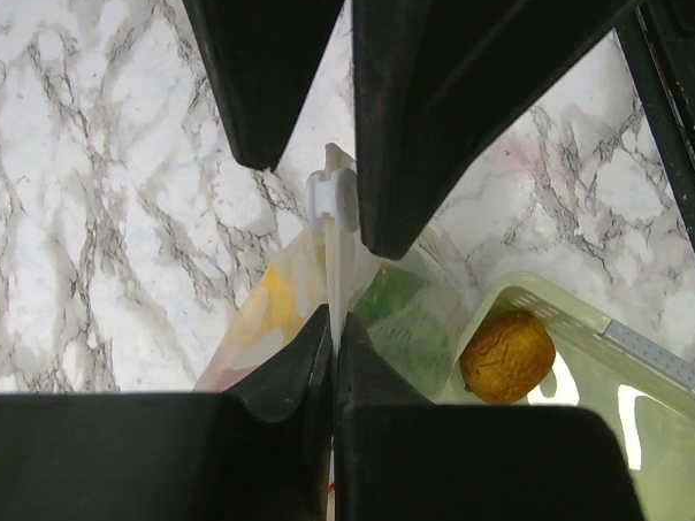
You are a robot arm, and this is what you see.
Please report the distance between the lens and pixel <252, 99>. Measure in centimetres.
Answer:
11.6 centimetres
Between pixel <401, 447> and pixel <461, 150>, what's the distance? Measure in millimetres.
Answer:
74 millimetres
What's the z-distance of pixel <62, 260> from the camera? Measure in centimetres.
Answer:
41.9 centimetres
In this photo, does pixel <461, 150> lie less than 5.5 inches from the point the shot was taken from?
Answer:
yes
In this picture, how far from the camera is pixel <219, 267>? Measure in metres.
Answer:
0.388 metres
